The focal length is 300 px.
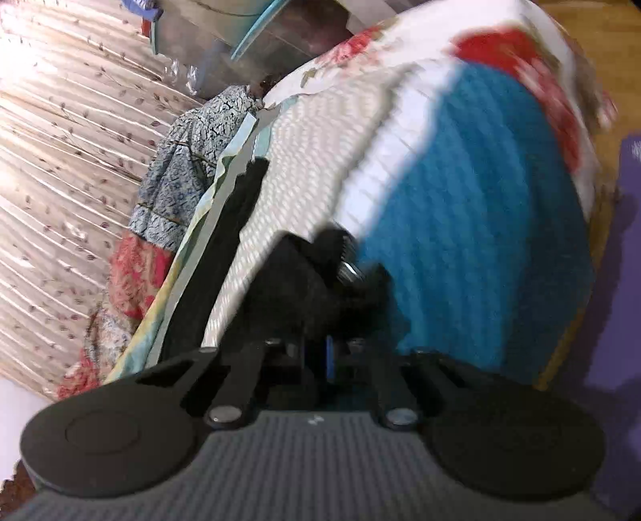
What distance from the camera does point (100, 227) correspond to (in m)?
1.162

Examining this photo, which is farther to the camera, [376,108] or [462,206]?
[376,108]

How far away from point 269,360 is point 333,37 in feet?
2.135

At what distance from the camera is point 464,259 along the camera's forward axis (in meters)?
0.159

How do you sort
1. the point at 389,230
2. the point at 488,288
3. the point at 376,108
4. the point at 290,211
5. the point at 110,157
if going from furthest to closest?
1. the point at 110,157
2. the point at 290,211
3. the point at 376,108
4. the point at 389,230
5. the point at 488,288

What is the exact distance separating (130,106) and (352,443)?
5.087 feet

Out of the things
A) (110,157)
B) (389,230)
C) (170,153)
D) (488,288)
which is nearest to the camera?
(488,288)

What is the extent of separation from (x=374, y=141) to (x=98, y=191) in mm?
1418

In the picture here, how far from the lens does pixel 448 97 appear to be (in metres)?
0.171

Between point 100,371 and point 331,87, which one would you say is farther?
point 100,371

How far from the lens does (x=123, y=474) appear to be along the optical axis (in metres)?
0.033

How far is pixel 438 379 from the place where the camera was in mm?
69

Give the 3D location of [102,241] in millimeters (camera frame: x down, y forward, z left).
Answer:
(-95, 1185, 1037)

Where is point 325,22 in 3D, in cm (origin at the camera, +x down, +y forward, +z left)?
(-48.8, 46.8, -2.0)

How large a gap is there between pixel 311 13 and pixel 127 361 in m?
0.990

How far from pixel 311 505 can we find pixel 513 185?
0.626 feet

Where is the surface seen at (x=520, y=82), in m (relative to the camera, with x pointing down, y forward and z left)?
(-0.134, 0.154, -0.152)

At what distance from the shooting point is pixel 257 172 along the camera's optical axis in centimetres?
43.7

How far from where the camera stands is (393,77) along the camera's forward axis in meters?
0.225

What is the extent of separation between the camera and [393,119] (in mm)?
206

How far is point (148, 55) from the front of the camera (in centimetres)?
101.5

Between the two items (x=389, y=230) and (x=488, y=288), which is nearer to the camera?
(x=488, y=288)

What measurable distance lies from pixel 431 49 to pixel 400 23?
143 millimetres
